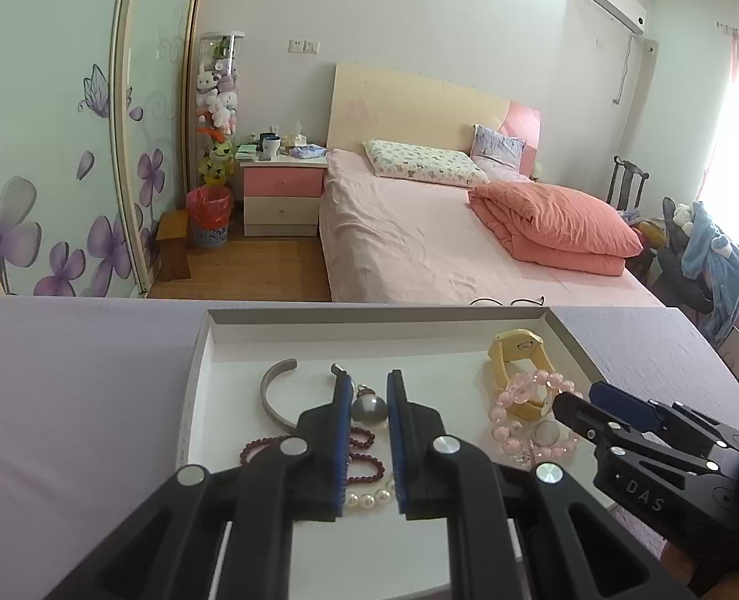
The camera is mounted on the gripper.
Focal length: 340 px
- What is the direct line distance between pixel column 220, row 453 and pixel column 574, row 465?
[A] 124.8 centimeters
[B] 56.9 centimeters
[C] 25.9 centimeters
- C
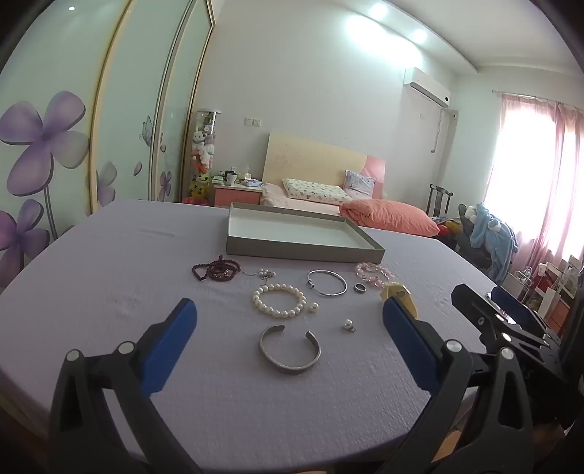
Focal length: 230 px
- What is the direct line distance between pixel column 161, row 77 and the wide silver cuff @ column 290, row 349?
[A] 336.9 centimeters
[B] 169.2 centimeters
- B
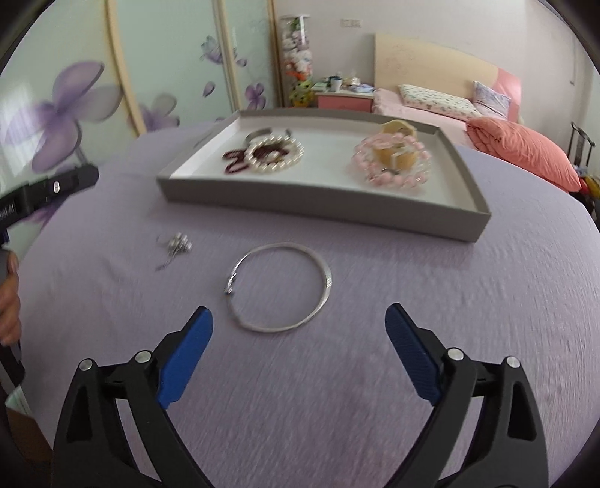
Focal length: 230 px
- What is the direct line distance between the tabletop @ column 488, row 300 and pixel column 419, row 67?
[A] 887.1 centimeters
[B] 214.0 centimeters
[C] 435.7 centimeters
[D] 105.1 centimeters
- B
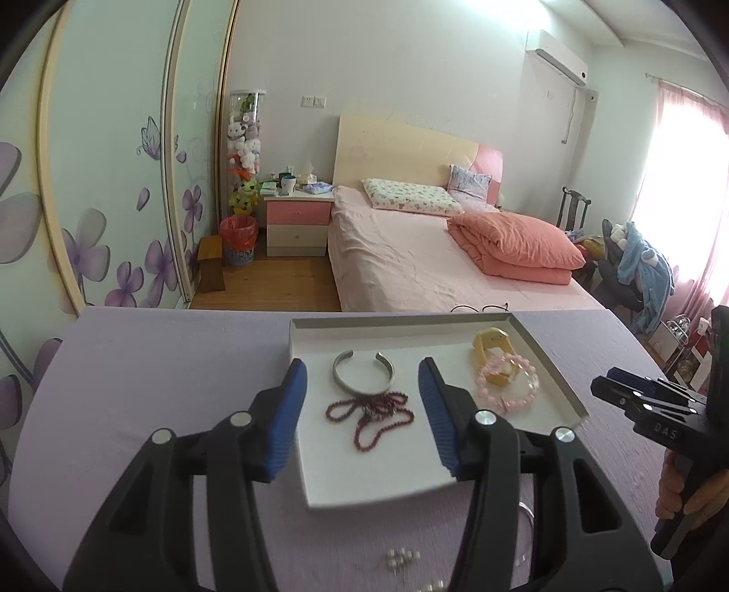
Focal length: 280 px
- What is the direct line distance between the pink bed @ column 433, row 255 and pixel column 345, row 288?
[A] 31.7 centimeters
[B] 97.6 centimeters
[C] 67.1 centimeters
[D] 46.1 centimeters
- D
